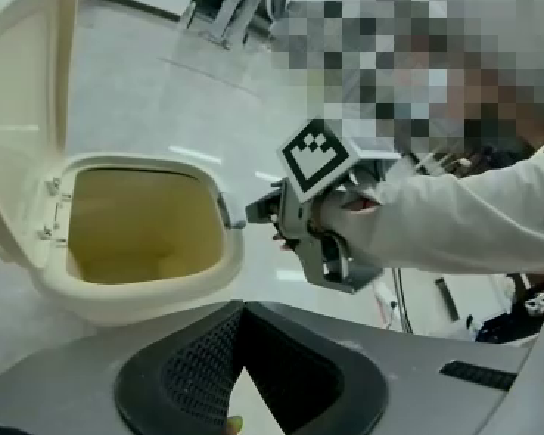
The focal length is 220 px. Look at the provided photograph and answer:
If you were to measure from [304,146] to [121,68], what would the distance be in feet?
4.611

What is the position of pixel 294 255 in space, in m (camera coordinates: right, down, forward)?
(0.091, 0.156, 0.911)

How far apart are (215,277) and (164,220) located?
0.647 feet

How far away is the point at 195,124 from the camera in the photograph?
102.1cm

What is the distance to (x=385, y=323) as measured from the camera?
990 millimetres

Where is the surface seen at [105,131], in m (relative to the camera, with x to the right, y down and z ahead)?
(-0.652, -0.331, 0.690)

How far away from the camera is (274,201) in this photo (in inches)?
9.82

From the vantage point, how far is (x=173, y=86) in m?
1.108

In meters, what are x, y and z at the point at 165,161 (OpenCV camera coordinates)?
(-0.160, -0.084, 0.306)

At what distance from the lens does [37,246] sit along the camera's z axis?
0.152m

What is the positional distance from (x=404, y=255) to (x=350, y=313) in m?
0.858

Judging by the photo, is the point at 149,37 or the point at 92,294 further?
the point at 149,37

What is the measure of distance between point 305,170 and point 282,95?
2133mm

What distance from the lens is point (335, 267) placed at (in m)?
0.220

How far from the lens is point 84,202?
0.271 m

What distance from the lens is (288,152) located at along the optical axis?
0.669 ft

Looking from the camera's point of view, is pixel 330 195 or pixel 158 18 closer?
pixel 330 195

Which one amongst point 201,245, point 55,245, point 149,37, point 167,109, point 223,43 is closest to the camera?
point 55,245

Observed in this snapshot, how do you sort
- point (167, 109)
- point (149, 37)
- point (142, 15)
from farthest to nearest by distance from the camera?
point (142, 15) > point (149, 37) > point (167, 109)

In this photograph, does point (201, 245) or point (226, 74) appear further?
point (226, 74)

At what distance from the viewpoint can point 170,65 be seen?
1229 mm

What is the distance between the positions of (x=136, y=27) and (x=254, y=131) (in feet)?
5.233

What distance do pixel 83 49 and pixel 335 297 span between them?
194.3 cm
